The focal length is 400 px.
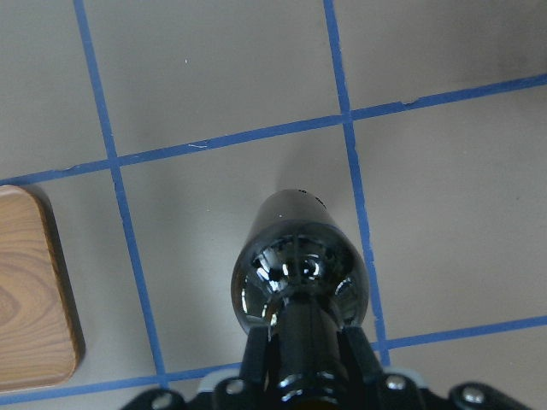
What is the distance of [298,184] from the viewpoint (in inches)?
15.92

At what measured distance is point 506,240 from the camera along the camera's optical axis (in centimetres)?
39.9

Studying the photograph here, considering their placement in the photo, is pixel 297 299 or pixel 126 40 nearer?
pixel 297 299

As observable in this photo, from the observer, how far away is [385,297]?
41.3cm

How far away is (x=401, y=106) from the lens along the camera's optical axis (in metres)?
0.390

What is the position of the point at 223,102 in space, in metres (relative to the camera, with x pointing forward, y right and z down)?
(0.400, -0.052, -0.103)

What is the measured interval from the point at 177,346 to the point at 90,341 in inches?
3.86

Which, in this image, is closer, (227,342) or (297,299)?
(297,299)

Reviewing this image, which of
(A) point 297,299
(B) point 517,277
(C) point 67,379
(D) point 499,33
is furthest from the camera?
(C) point 67,379

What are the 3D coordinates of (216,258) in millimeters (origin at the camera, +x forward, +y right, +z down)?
(420, -62, 56)

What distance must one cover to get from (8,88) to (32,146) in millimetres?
64

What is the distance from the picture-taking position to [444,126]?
39.0cm

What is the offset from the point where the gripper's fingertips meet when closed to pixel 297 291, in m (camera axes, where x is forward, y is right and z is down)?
(0.023, -0.002, -0.018)

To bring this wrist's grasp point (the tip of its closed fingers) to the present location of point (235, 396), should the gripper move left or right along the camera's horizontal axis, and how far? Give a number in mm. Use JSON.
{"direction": "left", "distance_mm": 23}

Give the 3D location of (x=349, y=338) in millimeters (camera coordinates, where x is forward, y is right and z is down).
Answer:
(148, 27, 50)

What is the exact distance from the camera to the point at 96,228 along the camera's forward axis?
423 millimetres

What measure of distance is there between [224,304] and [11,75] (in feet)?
1.069

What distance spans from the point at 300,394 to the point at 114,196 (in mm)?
355

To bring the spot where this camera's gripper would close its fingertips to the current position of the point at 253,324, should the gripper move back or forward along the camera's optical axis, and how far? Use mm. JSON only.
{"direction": "forward", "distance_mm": 38}

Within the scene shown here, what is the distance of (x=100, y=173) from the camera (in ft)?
1.366

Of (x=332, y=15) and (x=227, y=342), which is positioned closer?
(x=332, y=15)

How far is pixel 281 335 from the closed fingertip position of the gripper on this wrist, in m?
0.016

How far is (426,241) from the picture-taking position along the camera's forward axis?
40.4 centimetres

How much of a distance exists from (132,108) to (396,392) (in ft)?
1.242

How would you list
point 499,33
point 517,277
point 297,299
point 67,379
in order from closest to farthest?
point 297,299, point 499,33, point 517,277, point 67,379

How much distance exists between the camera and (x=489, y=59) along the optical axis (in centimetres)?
38.0

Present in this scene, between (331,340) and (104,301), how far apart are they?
360 millimetres
